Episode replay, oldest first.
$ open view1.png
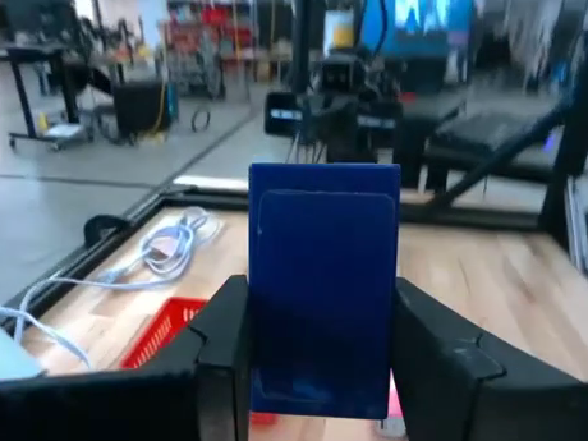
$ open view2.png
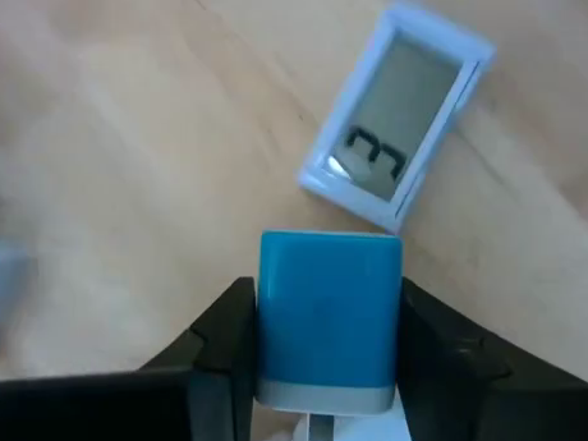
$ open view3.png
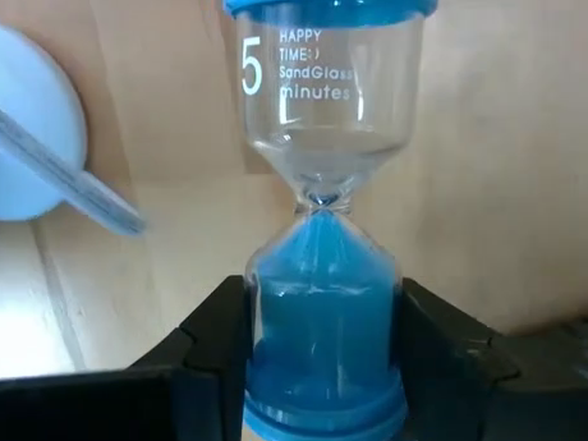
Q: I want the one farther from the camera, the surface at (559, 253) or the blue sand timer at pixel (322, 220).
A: The surface at (559, 253)
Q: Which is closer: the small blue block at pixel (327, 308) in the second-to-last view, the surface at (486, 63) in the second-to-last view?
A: The small blue block at pixel (327, 308) in the second-to-last view
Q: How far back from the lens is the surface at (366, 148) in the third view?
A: 81 mm
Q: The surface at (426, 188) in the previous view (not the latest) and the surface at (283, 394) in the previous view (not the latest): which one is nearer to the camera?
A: The surface at (283, 394) in the previous view (not the latest)
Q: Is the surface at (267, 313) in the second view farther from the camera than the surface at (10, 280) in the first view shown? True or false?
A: False
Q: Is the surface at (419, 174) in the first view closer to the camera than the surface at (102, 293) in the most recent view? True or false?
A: False
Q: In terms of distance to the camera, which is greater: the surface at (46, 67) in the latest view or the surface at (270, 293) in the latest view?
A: The surface at (46, 67) in the latest view
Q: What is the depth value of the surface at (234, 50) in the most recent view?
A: 132 mm
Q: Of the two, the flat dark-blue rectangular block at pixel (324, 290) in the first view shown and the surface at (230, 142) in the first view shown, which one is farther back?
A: The surface at (230, 142) in the first view shown
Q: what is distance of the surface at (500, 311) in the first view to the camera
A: 529 mm
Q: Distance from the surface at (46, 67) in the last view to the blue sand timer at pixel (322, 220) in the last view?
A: 114 mm
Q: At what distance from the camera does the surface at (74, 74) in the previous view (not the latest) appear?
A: 141 mm
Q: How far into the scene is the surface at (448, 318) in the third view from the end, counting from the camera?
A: 81 mm
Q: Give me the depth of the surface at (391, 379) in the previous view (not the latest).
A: 82 mm
